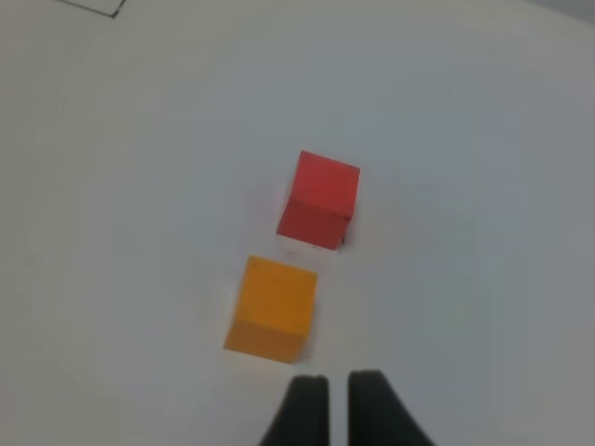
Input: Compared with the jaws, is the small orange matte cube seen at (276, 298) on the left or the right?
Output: That's left.
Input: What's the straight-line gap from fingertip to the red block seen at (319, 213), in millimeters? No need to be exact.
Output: About 288 mm.
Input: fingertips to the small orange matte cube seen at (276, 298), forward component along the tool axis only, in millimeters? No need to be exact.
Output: That'd be 217 mm.
